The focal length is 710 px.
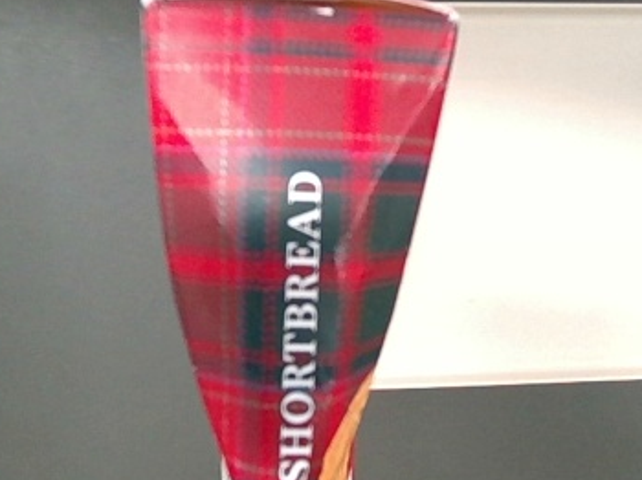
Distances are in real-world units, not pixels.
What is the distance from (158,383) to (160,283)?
0.07m

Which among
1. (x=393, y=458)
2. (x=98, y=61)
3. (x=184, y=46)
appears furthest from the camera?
(x=393, y=458)

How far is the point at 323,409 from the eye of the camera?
0.315 ft

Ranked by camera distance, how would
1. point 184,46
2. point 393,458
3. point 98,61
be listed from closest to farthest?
point 184,46, point 98,61, point 393,458

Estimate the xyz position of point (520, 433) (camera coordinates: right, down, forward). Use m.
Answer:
(0.148, 0.144, 0.524)

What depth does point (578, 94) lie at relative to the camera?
0.50 meters

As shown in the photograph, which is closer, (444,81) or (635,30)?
(444,81)

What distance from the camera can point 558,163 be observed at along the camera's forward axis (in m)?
0.50

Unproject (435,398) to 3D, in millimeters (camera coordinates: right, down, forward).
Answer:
(84, 116, 517)

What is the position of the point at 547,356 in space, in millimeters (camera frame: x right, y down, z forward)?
(165, 85, 516)

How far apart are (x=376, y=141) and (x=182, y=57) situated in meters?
0.03

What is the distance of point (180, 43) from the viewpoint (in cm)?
8.7

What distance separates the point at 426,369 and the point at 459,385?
0.03 metres

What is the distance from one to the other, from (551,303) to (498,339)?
0.154 ft

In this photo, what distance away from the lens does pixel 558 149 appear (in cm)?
50.1

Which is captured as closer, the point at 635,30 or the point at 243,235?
the point at 243,235

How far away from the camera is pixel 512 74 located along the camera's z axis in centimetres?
49.3

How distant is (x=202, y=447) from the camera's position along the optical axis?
513mm

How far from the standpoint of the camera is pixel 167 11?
0.09 meters

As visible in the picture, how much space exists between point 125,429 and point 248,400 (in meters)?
0.45

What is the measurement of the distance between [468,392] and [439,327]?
5.6 cm

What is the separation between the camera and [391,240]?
0.09 m

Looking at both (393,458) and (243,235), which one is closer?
(243,235)
